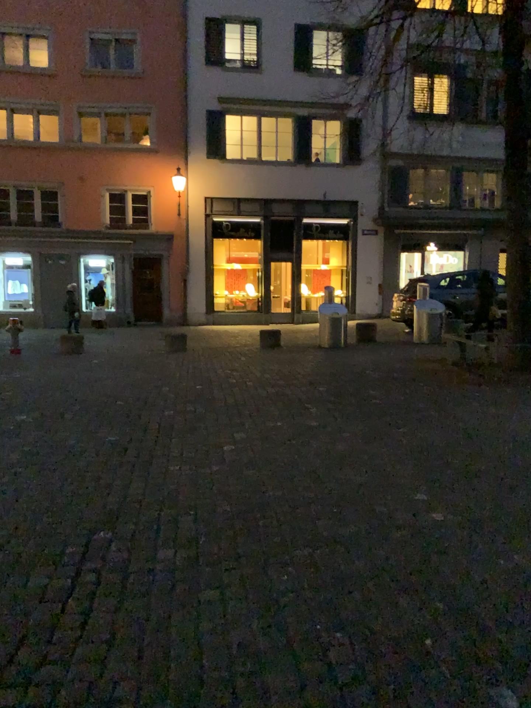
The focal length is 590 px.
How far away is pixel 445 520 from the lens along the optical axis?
3.08 metres

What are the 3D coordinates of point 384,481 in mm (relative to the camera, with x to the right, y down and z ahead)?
(751, 844, 3662)

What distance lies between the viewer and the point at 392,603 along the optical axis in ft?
7.53

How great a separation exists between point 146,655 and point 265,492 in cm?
156

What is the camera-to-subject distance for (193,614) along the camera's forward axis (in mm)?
2236

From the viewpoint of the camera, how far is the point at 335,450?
170 inches

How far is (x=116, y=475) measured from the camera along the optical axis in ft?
12.4

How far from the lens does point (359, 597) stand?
233 cm

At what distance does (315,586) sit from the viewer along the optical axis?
2420 millimetres

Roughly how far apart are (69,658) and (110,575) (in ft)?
1.83

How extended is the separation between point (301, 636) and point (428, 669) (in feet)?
1.45

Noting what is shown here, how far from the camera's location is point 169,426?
497 cm

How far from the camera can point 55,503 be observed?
3.33 m

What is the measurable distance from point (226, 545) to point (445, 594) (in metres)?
1.02

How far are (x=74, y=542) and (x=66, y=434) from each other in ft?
6.55

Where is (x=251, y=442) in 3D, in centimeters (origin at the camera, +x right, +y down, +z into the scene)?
(-10, 74, 453)

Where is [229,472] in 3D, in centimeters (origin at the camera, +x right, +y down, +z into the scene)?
(-23, 83, 385)
